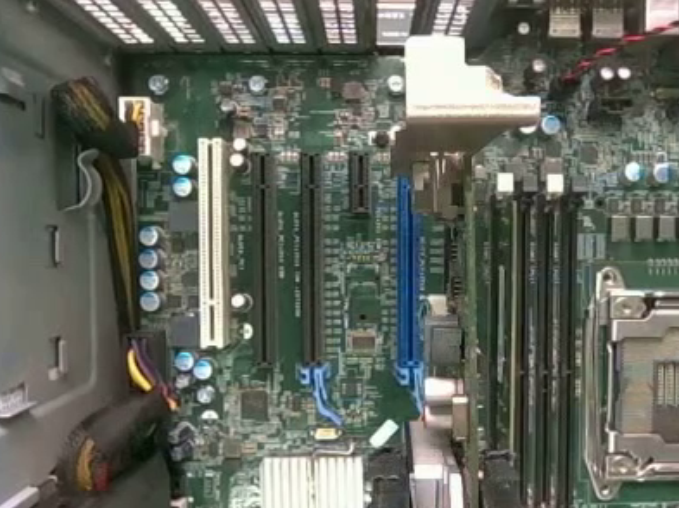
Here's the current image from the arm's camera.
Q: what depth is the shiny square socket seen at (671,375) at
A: 28.3 cm
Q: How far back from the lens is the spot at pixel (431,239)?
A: 29.0 cm
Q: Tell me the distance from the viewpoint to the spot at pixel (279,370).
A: 29.5 cm
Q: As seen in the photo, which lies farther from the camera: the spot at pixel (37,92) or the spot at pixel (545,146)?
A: the spot at pixel (545,146)
